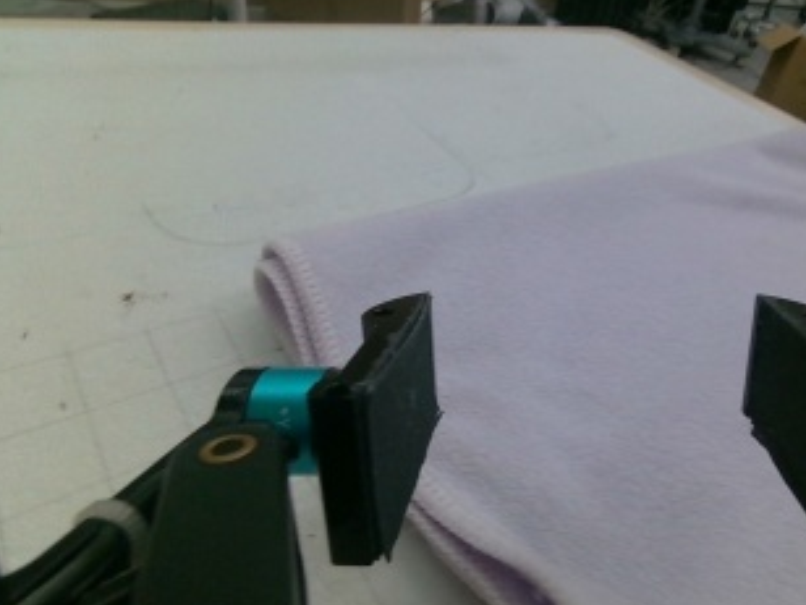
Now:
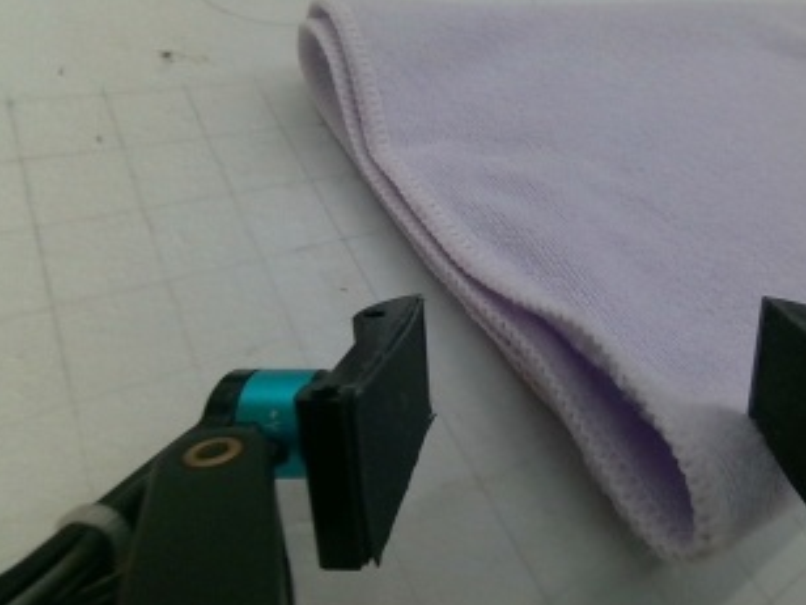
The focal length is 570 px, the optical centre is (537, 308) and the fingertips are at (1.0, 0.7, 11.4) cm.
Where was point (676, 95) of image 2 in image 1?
[613, 264]
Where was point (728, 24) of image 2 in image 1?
[653, 183]
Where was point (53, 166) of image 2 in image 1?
[17, 447]
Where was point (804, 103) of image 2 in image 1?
[731, 249]
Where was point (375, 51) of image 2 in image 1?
[327, 286]
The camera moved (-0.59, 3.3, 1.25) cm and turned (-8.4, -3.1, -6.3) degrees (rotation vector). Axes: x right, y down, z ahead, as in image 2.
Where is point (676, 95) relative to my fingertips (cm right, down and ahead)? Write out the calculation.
In image 1: (613, 264)
Lens distortion: small
Without the rotation = (613, 264) rotated by (8.4, 3.1, 6.3) degrees = (656, 188)
Parallax in y = 188 − 95 = 93 px
Pixels from centre = 188 − 308 = -120 px
Depth = (focal length × move down − pixels from centre × move ahead) ÷ parallax = (570 × 3.3 − (-120) × 1.25) ÷ 93 = (1881 − (-150)) ÷ 93 = 2031 ÷ 93 = 21.8 cm
Right of the camera = (x − centre x) × depth ÷ focal length = (676 − 537) × 21.8 ÷ 570 = 5.3 cm
Down from the camera = (y − centre y) × depth ÷ focal length = (95 − 308) × 21.8 ÷ 570 = -8.1 cm
From the fingertips = (right, down, depth) − fingertips = (5.3, -8.1, 21.8) − (1.0, 0.7, 11.4) = (4.3, -8.8, 10.4) cm
Between the fingers? no
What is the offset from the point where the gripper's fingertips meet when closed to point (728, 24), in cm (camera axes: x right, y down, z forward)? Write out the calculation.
In image 1: (653, 183)
Lens distortion: small
Without the rotation = (653, 183) rotated by (8.4, 3.1, 6.3) degrees = (710, 106)
Parallax in y = 106 − 24 = 82 px
Pixels from centre = 106 − 308 = -202 px
Depth = (focal length × move down − pixels from centre × move ahead) ÷ parallax = (570 × 3.3 − (-202) × 1.25) ÷ 82 = (1881 − (-252.5)) ÷ 82 = 2133.5 ÷ 82 = 26.0 cm
Right of the camera ≈ 8.8 cm
Down from the camera ≈ -13.1 cm
From the fingertips = (right, down, depth) − fingertips = (8.8, -13.1, 26.0) − (1.0, 0.7, 11.4) = (7.8, -13.8, 14.6) cm
Between the fingers? no
